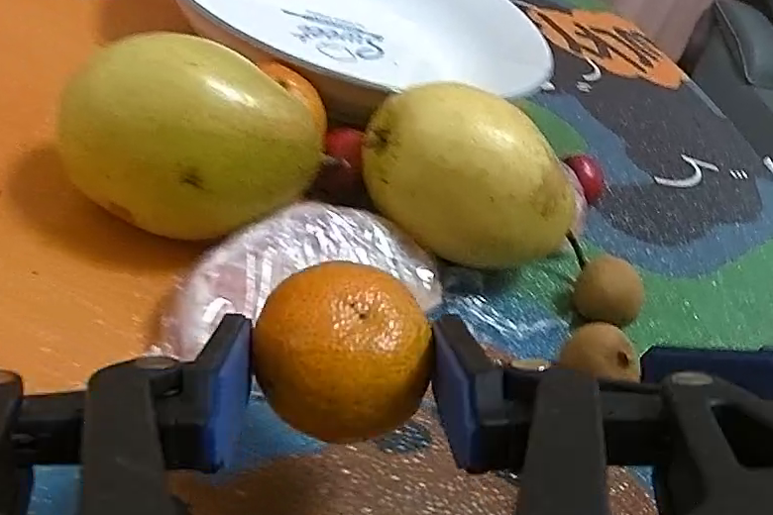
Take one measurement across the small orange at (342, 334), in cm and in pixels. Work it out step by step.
Actual span ≈ 3.4 cm
Endpoints: (342, 262), (342, 442)
Span in pixels = 442 - 262 = 180 px
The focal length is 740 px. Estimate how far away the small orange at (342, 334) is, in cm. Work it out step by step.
Depth = focal length * actual span / span in pixels = 740 * 3.4 / 180 = 14.0 cm
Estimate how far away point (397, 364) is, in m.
0.130
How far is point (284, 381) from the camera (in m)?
0.130
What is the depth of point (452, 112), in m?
0.238
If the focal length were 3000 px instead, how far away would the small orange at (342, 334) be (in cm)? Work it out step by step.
Depth = focal length * actual span / span in pixels = 3000 * 3.4 / 180 = 56.7 cm
